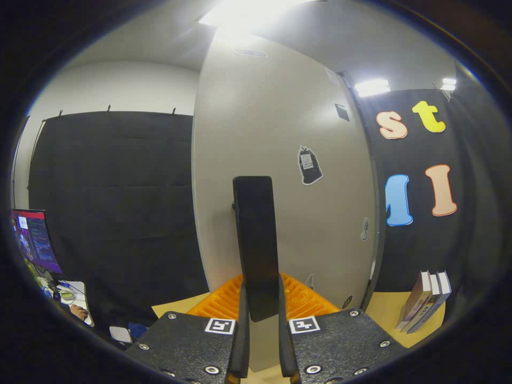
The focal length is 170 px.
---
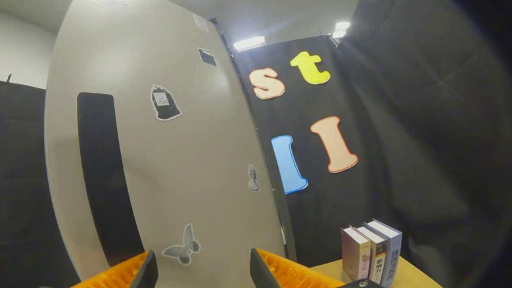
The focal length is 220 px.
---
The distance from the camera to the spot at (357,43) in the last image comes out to 1.045 metres.
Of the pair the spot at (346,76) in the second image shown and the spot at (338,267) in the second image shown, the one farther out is the spot at (346,76) in the second image shown.
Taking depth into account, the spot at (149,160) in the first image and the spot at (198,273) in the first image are 0.973 metres apart.
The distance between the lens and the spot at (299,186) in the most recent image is 1.043 metres.
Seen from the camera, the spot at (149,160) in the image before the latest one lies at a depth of 1.029 metres.
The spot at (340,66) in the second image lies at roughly 1.205 metres from the camera.
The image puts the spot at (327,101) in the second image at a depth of 1.150 metres.
